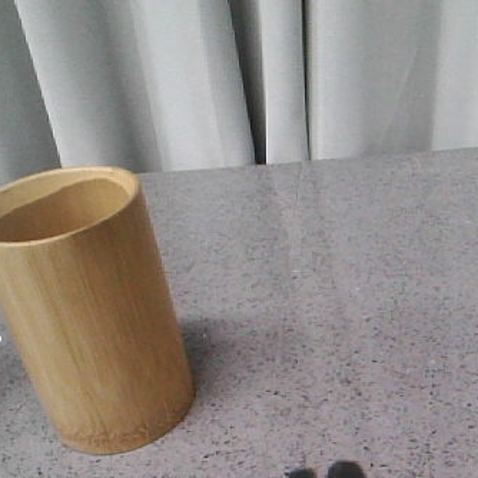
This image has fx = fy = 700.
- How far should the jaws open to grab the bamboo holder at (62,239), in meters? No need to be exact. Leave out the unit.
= 0.08
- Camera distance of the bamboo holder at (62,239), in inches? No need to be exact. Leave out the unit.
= 12
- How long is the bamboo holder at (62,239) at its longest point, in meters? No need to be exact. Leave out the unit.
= 0.15
